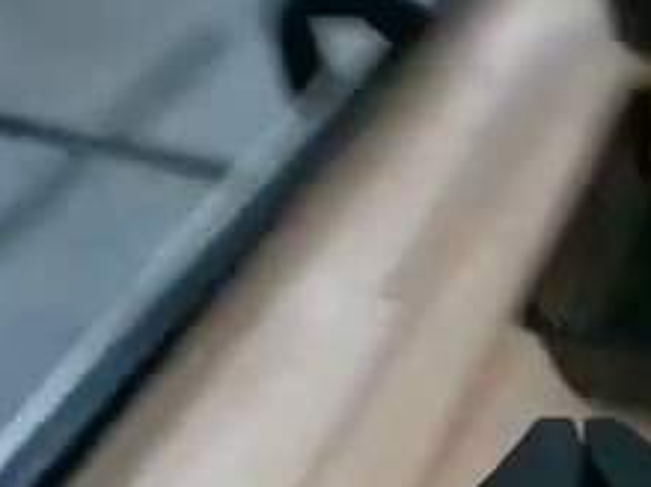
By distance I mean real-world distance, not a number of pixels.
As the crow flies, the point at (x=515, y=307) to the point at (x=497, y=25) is 240mm.
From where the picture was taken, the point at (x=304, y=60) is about 592mm away.
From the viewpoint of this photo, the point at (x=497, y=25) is 587mm away.
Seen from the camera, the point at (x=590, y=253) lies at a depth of 391mm.
